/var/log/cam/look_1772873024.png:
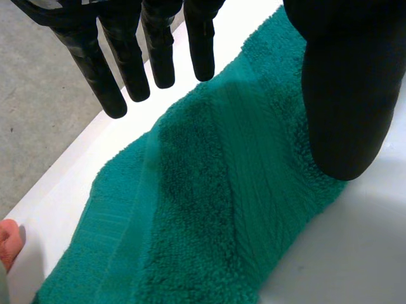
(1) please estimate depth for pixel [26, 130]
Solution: Its depth is about 19.8 inches.
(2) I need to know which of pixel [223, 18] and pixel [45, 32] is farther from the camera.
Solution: Pixel [45, 32] is farther.
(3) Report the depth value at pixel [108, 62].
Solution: About 22.5 inches from the camera.
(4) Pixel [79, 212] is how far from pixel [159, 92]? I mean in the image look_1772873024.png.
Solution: Straight line: 7.5 inches.
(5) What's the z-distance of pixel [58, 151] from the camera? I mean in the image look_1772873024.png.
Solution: Maybe 21.3 inches.
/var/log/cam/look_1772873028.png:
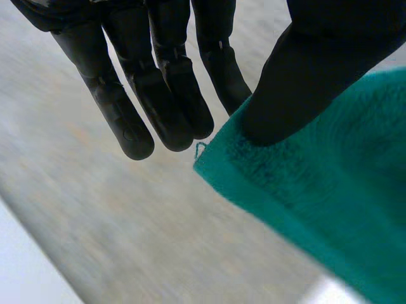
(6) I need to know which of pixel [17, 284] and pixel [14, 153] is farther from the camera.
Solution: Pixel [14, 153] is further away.
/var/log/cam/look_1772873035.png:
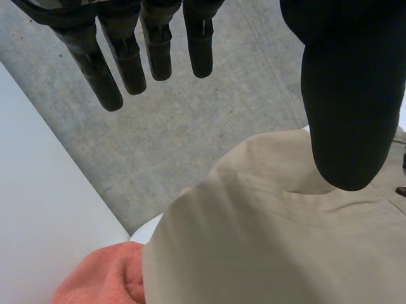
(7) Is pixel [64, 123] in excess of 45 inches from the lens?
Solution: no
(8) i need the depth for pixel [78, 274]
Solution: 15.8 inches.
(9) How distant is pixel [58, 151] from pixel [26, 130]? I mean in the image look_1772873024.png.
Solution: That's roughly 2.8 inches.
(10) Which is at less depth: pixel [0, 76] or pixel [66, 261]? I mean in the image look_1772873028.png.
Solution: It looks like pixel [66, 261] is nearer.
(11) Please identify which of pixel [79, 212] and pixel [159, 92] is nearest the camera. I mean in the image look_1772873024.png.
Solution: Looks like pixel [79, 212].
